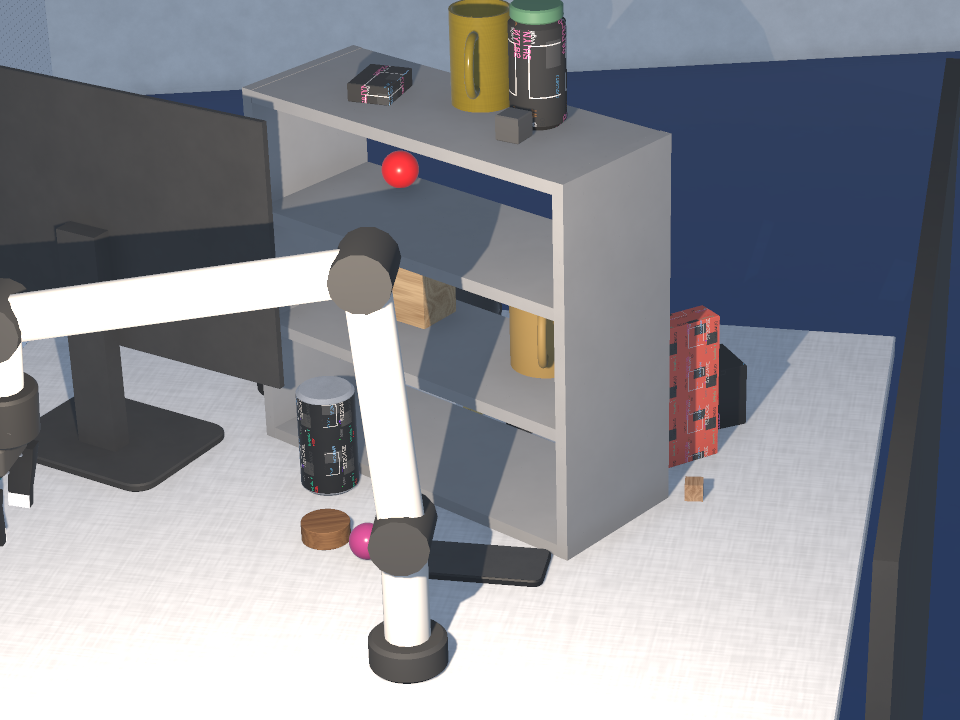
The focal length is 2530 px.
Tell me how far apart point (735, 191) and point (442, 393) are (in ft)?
9.221

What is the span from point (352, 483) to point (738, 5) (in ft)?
11.535

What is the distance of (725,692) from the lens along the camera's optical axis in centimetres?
246.7

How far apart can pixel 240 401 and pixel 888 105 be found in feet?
10.408

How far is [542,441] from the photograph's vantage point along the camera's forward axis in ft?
9.554

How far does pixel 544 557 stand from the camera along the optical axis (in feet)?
8.825

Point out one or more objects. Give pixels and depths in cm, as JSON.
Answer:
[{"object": "can", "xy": [327, 435], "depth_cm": 280.0}, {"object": "cylinder", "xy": [325, 529], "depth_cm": 272.9}]

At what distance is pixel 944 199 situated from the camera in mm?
2620

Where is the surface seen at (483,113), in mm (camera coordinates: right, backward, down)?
(4, -2692, -263)

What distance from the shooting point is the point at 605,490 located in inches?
106.94

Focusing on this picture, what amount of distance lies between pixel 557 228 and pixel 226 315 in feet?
1.450

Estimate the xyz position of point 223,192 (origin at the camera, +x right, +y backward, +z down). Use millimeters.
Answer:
(-275, -2710, -180)

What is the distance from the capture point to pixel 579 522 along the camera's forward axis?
2.696 meters

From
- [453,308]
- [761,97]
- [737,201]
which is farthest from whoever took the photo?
[761,97]

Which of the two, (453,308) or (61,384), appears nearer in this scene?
(453,308)

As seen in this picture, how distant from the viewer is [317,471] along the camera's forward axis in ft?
9.261

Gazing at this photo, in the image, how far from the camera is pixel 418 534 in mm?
2421

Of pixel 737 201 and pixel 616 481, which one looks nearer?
pixel 616 481
